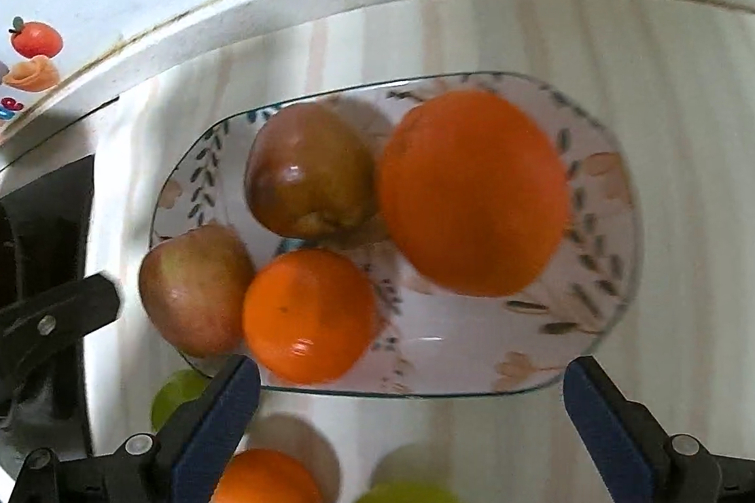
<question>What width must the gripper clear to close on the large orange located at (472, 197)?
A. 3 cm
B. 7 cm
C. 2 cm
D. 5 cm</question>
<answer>B. 7 cm</answer>
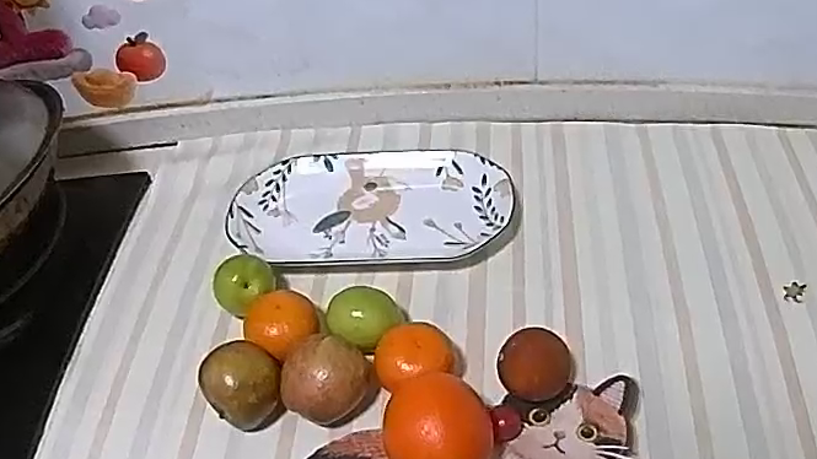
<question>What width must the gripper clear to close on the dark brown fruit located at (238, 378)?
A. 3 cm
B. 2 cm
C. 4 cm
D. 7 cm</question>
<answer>D. 7 cm</answer>
